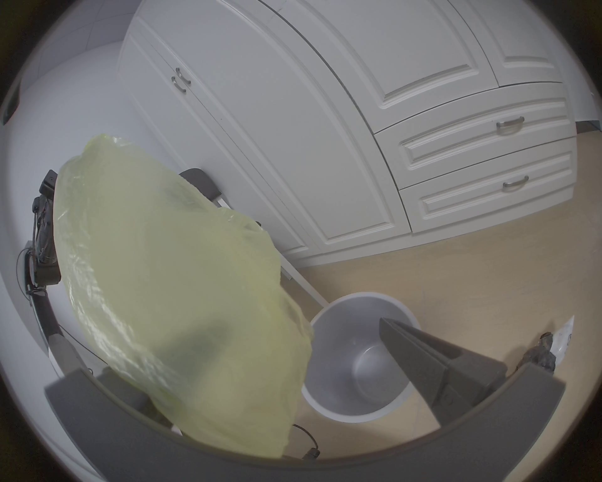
The depth at the spot at pixel (300, 220) is 67cm.
Of the spot at pixel (335, 182) and the spot at pixel (341, 312), the one with the larger depth is the spot at pixel (335, 182).
Along the camera's viewing axis, the spot at pixel (356, 182) is 48cm out.
Seen from the camera, the spot at pixel (408, 242) lies at a depth of 56cm.
